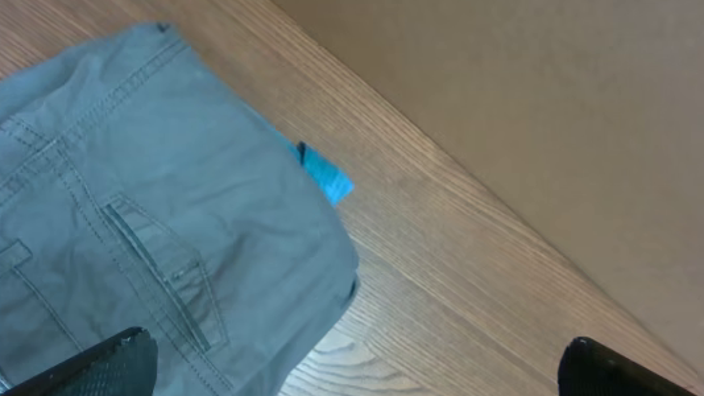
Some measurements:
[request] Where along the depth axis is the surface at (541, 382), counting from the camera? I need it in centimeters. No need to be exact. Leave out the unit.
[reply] 52
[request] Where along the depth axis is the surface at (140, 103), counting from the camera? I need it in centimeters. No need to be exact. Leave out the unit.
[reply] 30
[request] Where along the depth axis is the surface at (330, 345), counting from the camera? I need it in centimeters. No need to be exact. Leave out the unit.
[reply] 41
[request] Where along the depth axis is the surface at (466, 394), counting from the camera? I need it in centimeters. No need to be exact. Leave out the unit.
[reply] 47
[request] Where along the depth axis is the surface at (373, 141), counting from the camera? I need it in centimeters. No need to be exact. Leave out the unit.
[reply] 49
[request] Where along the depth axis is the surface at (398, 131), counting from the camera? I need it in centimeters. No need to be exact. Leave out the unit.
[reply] 51
